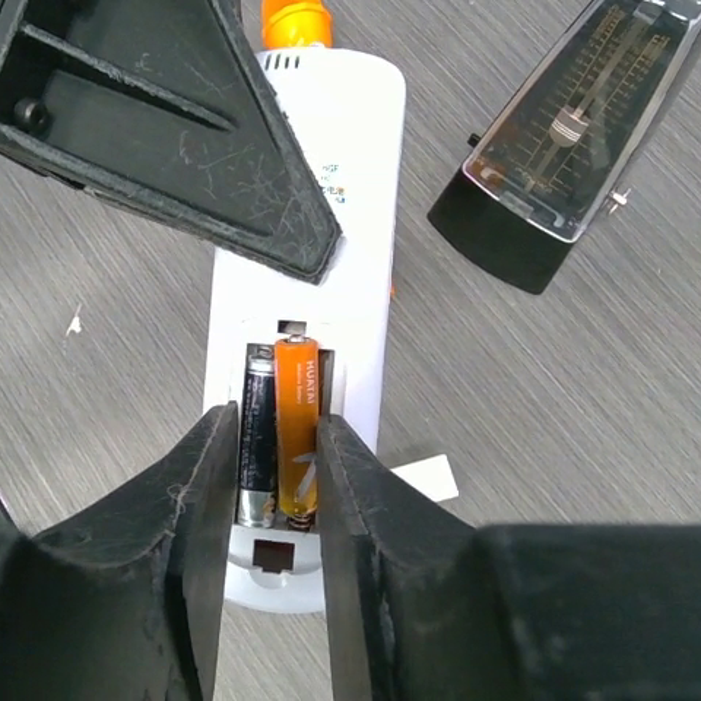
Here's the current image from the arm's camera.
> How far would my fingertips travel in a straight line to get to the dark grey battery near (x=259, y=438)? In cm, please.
0.5 centimeters
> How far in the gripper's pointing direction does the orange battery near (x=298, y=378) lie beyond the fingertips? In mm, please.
6 millimeters
